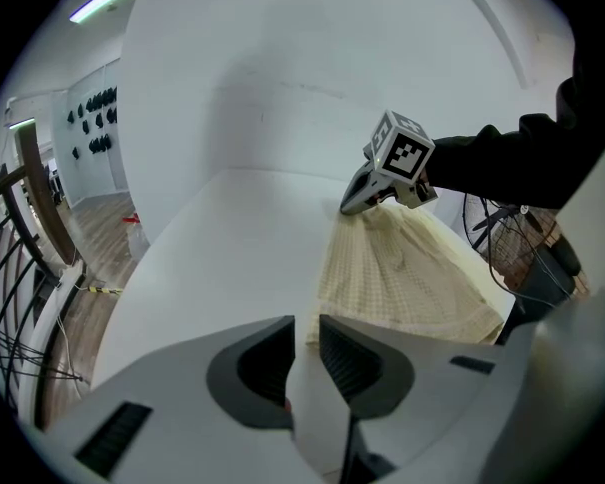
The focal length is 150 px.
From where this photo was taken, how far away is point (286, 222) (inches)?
10.7 in
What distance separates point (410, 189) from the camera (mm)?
205 mm
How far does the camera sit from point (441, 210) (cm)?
74.9 cm
